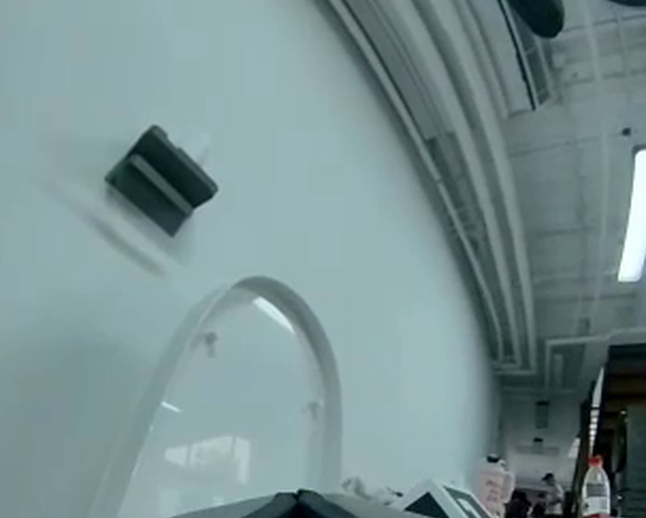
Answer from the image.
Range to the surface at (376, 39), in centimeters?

162.9 centimeters.

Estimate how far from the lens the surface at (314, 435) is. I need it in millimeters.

526 millimeters.

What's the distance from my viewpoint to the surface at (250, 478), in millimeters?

383 millimeters.

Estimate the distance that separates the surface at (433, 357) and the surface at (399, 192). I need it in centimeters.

90.0 centimeters.

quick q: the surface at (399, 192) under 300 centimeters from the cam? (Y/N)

Y.

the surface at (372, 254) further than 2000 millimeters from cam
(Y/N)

N.

